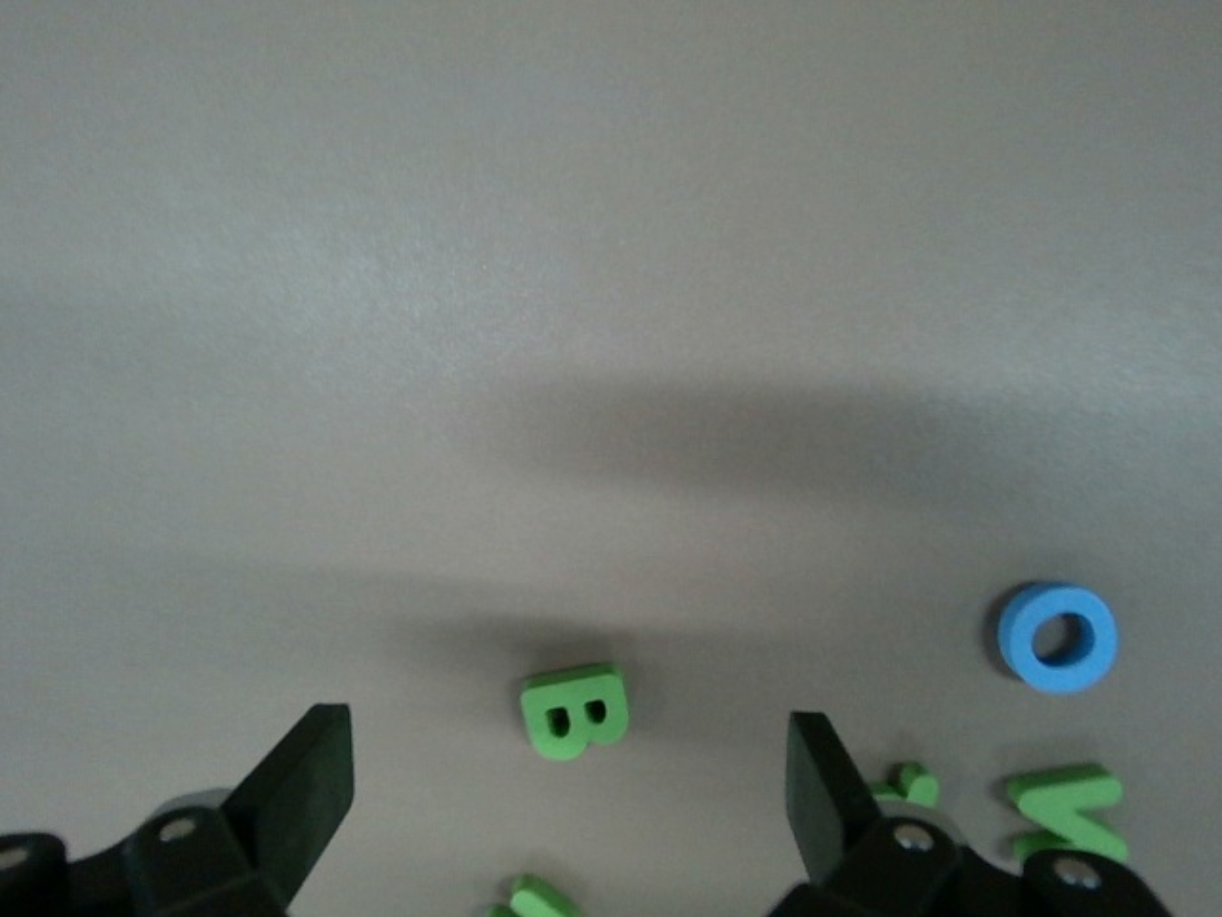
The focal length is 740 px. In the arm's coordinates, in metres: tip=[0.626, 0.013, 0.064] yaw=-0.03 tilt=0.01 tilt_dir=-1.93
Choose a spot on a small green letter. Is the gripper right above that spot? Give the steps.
Small green letter: at (575, 707)
Where the gripper would land: (584, 646)
Offset right in the picture: about -0.003 m
Offset up in the picture: about -0.017 m
Picture right, in the arm's axes = (cos(yaw), sin(yaw)) = (cos(-0.03), sin(-0.03)) = (1.000, -0.030)
Picture up, in the arm's axes = (-sin(yaw), cos(yaw)) = (0.030, 1.000)
Move = offset right * picture right + offset up * picture up = -0.003 * (1.000, -0.030) + (-0.017) * (0.030, 1.000) = (-0.004, -0.017) m
Goal = tip + move = (0.626, 0.013) + (-0.004, -0.017) = (0.622, -0.004) m
Length of the move = sqrt((-0.004)^2 + (-0.017)^2) = 0.017 m
Lined up (within 0.02 m)? 0.017 < 0.02, so yes
